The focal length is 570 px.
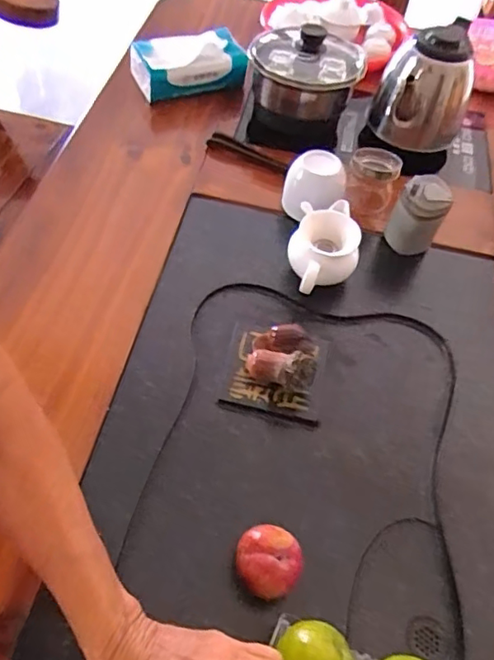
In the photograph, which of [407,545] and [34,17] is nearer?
[407,545]

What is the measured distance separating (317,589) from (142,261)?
407mm

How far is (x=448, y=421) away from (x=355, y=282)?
0.189m

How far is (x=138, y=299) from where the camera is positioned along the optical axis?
0.646 meters

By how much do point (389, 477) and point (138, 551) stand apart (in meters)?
0.244

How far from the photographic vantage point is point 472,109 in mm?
947

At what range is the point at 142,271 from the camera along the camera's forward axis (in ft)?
2.205

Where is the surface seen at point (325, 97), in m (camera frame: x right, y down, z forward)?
(0.105, -0.313, 0.773)

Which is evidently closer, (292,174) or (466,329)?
(466,329)

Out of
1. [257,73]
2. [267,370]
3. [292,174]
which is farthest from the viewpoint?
[257,73]

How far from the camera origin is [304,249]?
2.098 feet

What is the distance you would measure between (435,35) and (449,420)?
1.638ft

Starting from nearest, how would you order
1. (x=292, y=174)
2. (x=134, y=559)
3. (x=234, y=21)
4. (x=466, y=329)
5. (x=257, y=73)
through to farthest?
(x=134, y=559) → (x=466, y=329) → (x=292, y=174) → (x=257, y=73) → (x=234, y=21)

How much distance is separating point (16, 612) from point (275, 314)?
382 millimetres

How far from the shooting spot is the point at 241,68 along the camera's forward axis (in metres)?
0.866

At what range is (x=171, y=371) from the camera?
582 mm

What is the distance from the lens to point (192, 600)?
1.539 ft

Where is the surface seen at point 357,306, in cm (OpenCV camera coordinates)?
(12.8, -2.8, 66.6)

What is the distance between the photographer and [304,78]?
0.812m

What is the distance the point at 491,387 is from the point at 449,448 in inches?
3.46

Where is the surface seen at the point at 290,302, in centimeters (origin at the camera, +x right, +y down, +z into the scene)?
(5.0, -3.1, 65.4)

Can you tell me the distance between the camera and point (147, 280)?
0.666 metres

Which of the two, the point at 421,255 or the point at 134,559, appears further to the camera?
the point at 421,255
